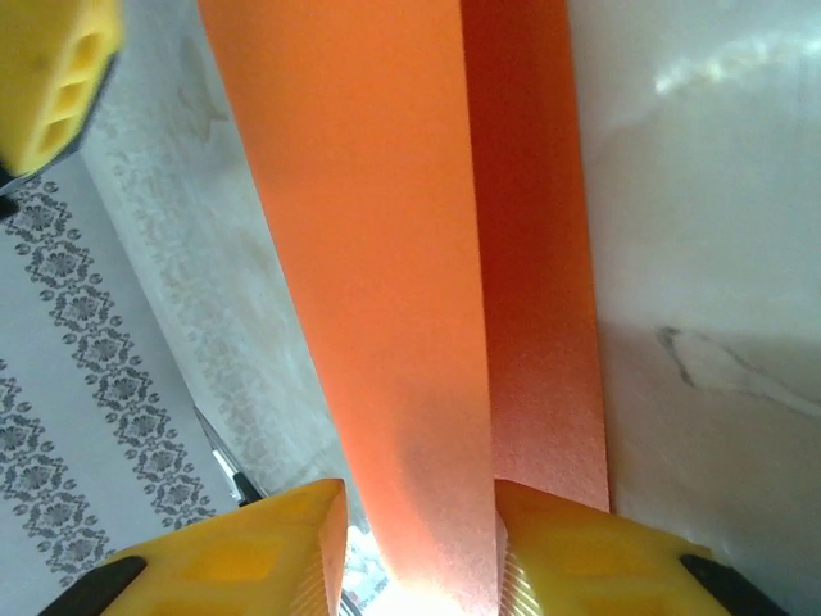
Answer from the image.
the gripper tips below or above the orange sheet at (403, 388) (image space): below
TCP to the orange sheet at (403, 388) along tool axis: 1.3 centimeters
